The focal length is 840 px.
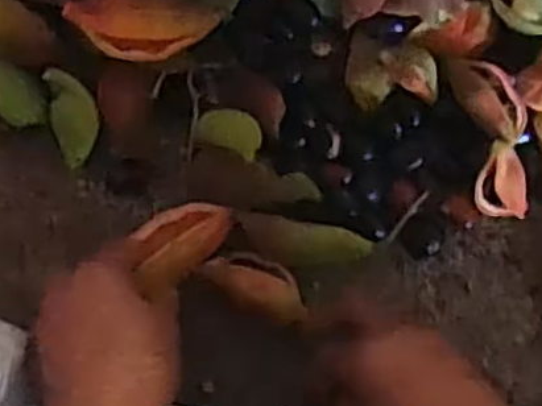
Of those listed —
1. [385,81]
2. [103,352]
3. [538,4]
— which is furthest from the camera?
[385,81]

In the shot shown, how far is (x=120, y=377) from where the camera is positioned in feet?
1.258

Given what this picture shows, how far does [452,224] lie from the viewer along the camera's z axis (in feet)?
1.678

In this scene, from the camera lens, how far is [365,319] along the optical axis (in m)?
0.474

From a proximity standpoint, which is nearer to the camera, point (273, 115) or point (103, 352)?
point (103, 352)

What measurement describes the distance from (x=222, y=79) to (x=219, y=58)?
2.0 cm

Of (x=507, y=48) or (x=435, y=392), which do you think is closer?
(x=435, y=392)

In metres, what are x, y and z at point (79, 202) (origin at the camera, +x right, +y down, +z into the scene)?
(-0.114, 0.000, 0.513)

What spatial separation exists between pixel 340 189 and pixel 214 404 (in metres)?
0.145

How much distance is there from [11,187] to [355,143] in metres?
0.210

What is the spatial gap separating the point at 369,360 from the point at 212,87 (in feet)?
0.599

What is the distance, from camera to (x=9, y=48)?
480mm

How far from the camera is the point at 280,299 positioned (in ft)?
1.612

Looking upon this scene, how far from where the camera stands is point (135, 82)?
502 millimetres

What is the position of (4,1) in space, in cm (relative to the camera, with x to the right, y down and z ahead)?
(-14.5, -11.0, 47.4)

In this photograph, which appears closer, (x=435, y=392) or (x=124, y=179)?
(x=435, y=392)

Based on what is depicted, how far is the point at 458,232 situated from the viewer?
0.513m

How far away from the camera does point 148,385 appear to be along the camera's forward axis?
1.266ft

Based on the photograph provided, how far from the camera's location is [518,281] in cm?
52.0

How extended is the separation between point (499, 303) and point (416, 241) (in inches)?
2.60

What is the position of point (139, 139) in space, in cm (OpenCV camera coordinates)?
(-7.9, -3.8, 51.3)

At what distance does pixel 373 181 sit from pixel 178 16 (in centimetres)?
15.1

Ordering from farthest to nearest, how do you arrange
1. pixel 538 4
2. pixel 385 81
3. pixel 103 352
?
pixel 385 81, pixel 538 4, pixel 103 352
